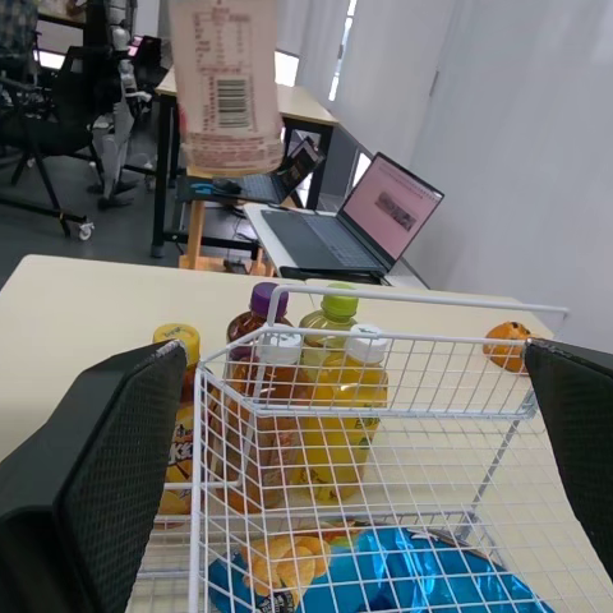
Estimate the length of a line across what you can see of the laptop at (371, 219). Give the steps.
Actual span ~ 36.7 cm
Edges: (293, 259), (433, 188)
Span in the image = sqrt((433 - 293)**2 + (259 - 188)**2) = 157 px
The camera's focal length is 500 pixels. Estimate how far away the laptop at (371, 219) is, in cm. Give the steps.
Distance from the camera = focal length * actual span / span in the image = 500 * 36.7 / 157 = 116.9 cm
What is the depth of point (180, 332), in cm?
32.0
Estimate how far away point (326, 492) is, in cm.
40.3
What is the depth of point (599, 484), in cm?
7.8
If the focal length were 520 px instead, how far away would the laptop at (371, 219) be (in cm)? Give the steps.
Distance from the camera = focal length * actual span / span in the image = 520 * 36.7 / 157 = 121.6 cm
